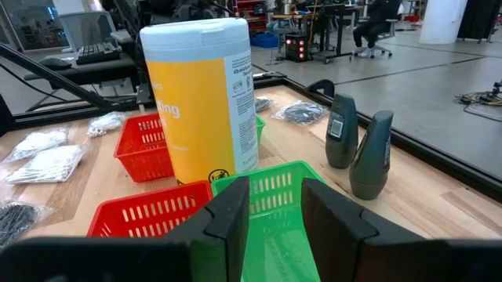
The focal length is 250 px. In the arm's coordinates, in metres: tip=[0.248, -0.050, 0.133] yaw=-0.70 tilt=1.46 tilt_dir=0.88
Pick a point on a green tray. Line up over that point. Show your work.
Green tray: pixel (278, 258)
Where the gripper would land: below the picture
Offset right in the picture ~ 0.006 m
Offset up in the picture ~ 0.082 m
Picture right, in the arm's axes = (cos(yaw), sin(yaw)) = (cos(-0.70), sin(-0.70)) = (0.765, -0.644)
Picture up, in the arm's axes = (-sin(yaw), cos(yaw)) = (0.644, 0.765)
Move = offset right * picture right + offset up * picture up = 0.006 * (0.765, -0.644) + 0.082 * (0.644, 0.765) = (0.057, 0.059) m
New position = tip + move = (0.248, -0.050) + (0.057, 0.059) = (0.305, 0.009) m
Length of the move = sqrt(0.057**2 + 0.059**2) = 0.082 m
Already lined up (within 0.02 m)? 0.082 >= 0.02, so no
